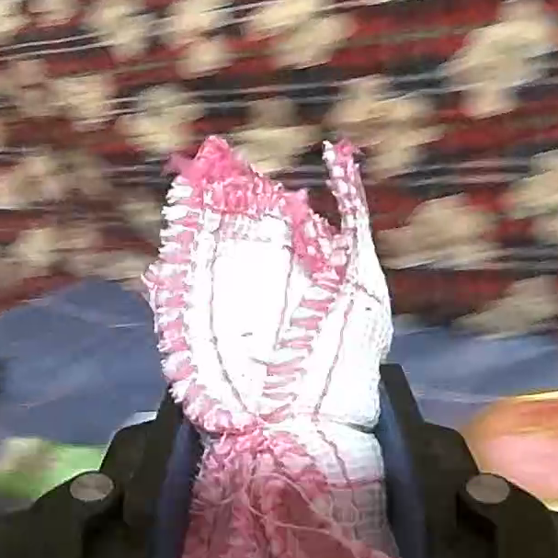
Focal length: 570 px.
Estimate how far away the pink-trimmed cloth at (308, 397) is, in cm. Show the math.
Physical size ≈ 3.5 cm
Edge pixels: (186, 412), (377, 389)
Apparent size = √((377 - 186)² + (412 - 389)²) = 192 px
Distance from the camera = focal length × physical size / apparent size = 570 × 3.5 / 192 = 10.4 cm
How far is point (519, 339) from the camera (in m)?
0.423
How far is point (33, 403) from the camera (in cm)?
37.8
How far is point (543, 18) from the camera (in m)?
0.339
